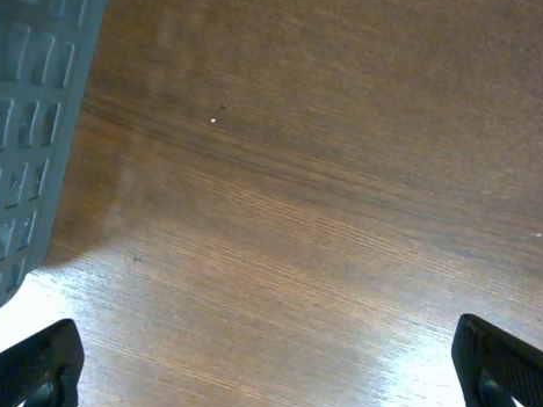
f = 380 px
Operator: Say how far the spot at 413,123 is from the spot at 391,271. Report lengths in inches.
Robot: 4.3 inches or so.
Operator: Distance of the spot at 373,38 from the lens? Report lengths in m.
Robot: Approximately 0.255 meters.
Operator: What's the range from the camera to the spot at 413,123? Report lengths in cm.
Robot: Approximately 26.2 centimeters.
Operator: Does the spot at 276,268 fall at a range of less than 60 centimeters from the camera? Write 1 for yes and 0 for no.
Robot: 1
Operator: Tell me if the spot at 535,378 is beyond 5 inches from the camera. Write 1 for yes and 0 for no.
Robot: 0
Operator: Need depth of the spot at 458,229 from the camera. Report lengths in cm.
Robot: It's roughly 27.2 centimeters from the lens.
